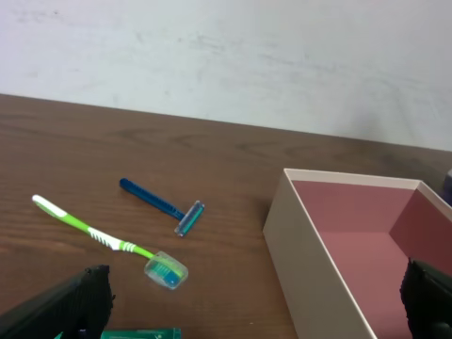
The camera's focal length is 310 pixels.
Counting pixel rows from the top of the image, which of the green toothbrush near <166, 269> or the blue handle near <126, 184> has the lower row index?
The blue handle

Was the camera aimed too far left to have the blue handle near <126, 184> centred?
No

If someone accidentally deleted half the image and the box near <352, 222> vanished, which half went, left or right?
Right

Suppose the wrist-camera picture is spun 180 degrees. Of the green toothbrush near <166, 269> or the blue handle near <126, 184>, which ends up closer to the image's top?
The green toothbrush

